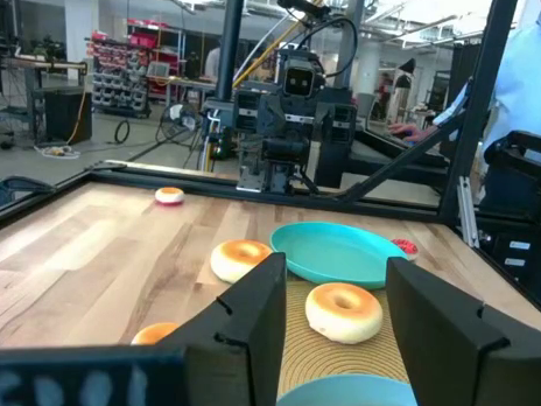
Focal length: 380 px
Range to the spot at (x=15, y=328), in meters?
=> 0.305 m
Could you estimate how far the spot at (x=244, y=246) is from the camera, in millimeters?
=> 443 mm
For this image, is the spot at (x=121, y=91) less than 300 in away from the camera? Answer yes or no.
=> Yes
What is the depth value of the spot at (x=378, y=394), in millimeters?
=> 264 mm
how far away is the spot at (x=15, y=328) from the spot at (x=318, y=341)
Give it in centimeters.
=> 23.7 cm
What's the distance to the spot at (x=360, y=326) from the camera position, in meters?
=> 0.322 m
